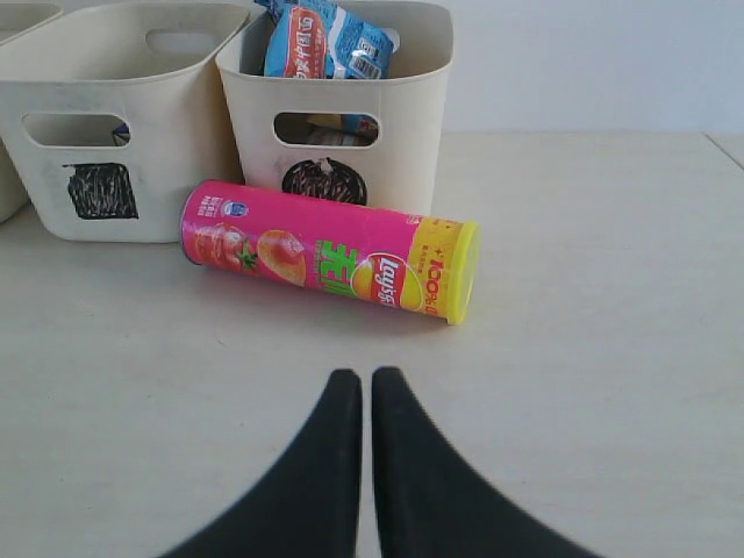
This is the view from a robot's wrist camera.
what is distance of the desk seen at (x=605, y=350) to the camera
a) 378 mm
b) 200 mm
a) 378 mm
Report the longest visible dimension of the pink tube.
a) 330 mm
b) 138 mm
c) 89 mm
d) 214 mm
d) 214 mm
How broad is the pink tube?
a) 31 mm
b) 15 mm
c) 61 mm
c) 61 mm
